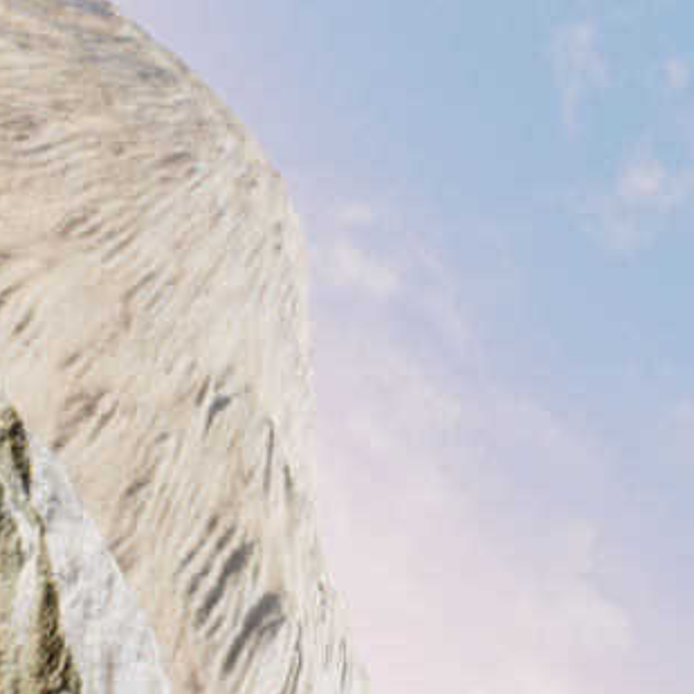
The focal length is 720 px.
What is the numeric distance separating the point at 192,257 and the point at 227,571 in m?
24.8

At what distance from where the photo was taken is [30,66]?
5017 centimetres

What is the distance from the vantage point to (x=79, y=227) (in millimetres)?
45763

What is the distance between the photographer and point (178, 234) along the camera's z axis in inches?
2247

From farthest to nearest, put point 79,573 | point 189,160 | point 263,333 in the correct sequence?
point 263,333 → point 189,160 → point 79,573

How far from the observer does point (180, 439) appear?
47222 mm

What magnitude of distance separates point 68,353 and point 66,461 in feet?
21.2

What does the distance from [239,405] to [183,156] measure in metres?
22.2

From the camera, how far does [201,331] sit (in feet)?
183

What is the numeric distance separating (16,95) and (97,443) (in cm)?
2370

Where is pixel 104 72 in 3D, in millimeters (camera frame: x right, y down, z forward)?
(-20316, -23420, 60477)

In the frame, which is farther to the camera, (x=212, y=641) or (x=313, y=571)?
(x=313, y=571)

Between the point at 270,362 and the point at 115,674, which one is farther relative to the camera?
the point at 270,362

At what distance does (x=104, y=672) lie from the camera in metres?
16.2

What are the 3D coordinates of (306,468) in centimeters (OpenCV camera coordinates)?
(-384, 1161, 7808)

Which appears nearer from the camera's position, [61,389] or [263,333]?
[61,389]

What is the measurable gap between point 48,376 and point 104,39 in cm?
4379

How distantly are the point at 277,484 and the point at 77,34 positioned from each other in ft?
140

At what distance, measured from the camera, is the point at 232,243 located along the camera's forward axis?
66849 mm

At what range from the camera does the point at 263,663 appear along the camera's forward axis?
42243mm

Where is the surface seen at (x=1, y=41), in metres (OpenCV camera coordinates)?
(-22.73, -20.52, 48.06)

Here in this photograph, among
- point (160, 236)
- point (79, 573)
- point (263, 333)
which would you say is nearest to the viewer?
point (79, 573)

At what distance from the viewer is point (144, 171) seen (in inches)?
2206
